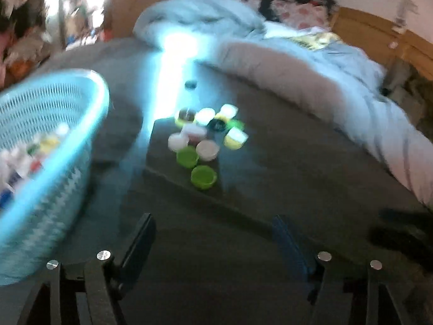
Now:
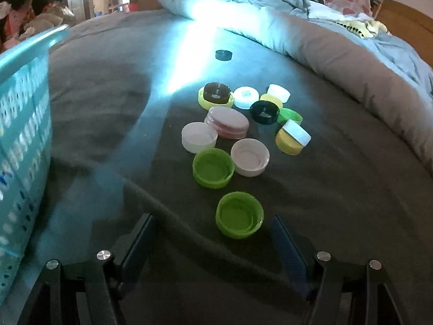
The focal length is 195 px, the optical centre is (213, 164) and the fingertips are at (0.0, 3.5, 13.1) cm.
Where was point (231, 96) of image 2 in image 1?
[196, 116]
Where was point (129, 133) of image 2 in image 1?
[122, 151]
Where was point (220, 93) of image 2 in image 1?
[189, 115]
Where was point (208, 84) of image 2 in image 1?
[181, 109]
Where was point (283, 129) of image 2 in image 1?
[228, 135]
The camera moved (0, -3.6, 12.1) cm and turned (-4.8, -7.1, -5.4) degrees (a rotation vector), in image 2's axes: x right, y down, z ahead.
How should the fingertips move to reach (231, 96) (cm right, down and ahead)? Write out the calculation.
Same point in image 1: (196, 116)
Lens distortion: small
Corrected for the turn = (196, 116) rotated by (4.8, 7.1, 5.4) degrees = (226, 98)
Disparity in x = 226 - 231 = -5 px, too small to triangulate
Estimated depth ~ 20.9 cm
Right of the camera ~ 2.1 cm
Down from the camera ~ -7.7 cm
From the fingertips = (right, down, depth) - fingertips = (2.1, -7.7, 20.9) - (0.0, 3.5, 13.1) = (2.1, -11.2, 7.8) cm
Between the fingers? no
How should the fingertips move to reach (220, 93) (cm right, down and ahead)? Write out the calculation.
Same point in image 1: (189, 115)
Lens distortion: small
Corrected for the turn = (189, 115) rotated by (4.8, 7.1, 5.4) degrees = (219, 97)
Disparity in y = 97 - 93 = 4 px, too small to triangulate
Estimated depth ~ 20.4 cm
Right of the camera ~ 0.8 cm
Down from the camera ~ -7.8 cm
From the fingertips = (right, down, depth) - fingertips = (0.8, -7.8, 20.4) - (0.0, 3.5, 13.1) = (0.8, -11.3, 7.3) cm
Between the fingers? no
